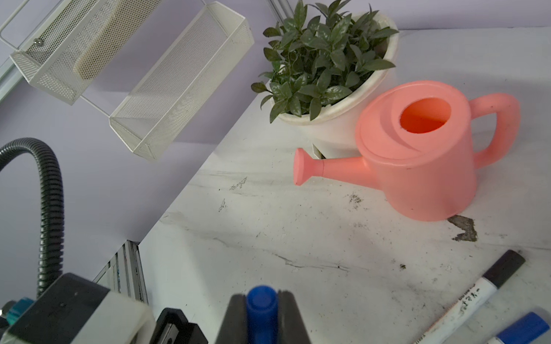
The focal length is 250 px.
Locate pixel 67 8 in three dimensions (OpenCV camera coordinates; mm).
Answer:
(-376, -277, 417)

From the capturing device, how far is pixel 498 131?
0.25 m

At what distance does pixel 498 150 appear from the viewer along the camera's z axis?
263 mm

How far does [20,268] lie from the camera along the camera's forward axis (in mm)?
550

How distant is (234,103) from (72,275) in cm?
62.1

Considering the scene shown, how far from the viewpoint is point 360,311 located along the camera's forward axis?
0.29 m

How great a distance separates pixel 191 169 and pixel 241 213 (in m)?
0.29

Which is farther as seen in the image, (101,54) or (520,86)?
(101,54)

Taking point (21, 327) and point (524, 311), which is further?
point (524, 311)

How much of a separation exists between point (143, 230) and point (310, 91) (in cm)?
64.6

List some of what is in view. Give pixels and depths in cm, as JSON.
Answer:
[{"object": "pink watering can", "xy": [420, 153], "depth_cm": 21.9}, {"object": "potted plant", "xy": [324, 61], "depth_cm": 25.8}]

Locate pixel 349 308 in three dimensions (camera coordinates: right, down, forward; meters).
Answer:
(0.085, 0.149, 0.301)

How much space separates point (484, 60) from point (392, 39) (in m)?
0.19

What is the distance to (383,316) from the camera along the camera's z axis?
11.01 inches

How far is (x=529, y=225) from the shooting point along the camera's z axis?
9.98 inches

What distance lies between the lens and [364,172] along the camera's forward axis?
288mm

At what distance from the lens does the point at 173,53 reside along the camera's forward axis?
533mm

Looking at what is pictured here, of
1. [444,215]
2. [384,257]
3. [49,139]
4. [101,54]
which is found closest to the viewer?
[444,215]
